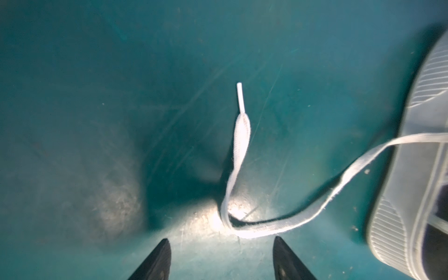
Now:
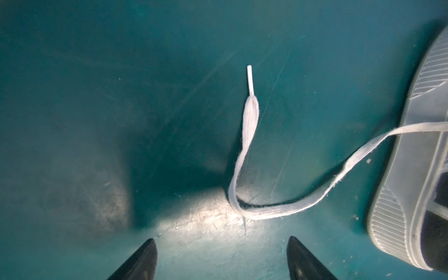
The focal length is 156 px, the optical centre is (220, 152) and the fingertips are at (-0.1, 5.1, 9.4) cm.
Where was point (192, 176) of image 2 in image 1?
[182, 197]
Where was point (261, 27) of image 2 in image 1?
[251, 43]
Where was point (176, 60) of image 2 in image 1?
[162, 81]
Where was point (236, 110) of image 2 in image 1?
[227, 128]
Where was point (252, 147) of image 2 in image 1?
[244, 165]
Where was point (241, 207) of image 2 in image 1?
[233, 227]
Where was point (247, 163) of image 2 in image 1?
[239, 181]
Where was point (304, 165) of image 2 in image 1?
[299, 179]
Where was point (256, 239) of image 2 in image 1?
[251, 256]
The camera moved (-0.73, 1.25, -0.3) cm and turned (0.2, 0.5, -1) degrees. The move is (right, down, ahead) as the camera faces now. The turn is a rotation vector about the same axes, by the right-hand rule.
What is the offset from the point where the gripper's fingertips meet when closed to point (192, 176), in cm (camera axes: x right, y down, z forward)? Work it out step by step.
In image 1: (182, 197)
Lens distortion: small, but non-square pixels can throw off triangulation
Depth ~ 10.9 cm
Right of the camera = (x - centre x) * depth / focal length = (192 - 220) * 10.9 / 156 = -2.0 cm
Down from the camera = (y - centre y) * depth / focal length = (176 - 152) * 10.9 / 156 = 1.7 cm
From the fingertips = (right, down, depth) - fingertips = (-2.0, 1.7, 10.9) - (-0.1, 5.1, 9.4) = (-1.9, -3.4, 1.5) cm
Is that point where the fingertips would close? no
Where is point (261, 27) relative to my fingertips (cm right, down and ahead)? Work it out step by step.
In image 1: (251, 43)
Lens distortion: small, but non-square pixels can throw off triangulation
Depth ~ 10.2 cm
Right of the camera ~ 2.7 cm
Down from the camera ~ -7.6 cm
From the fingertips = (right, down, depth) - fingertips = (2.7, -7.6, 10.2) - (-0.1, 5.1, 9.4) = (2.8, -12.7, 0.8) cm
Is that point where the fingertips would close? no
